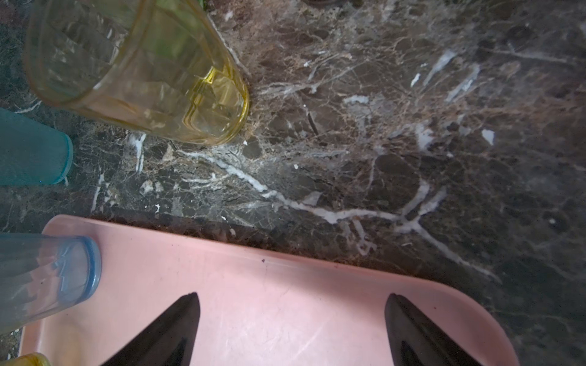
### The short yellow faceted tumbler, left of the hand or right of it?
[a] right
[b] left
[b] left

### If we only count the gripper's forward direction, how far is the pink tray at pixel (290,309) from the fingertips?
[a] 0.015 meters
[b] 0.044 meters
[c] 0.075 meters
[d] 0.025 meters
[d] 0.025 meters

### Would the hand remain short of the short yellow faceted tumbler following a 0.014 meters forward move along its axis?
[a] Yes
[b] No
[a] Yes

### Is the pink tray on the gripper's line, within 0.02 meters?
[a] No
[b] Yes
[a] No

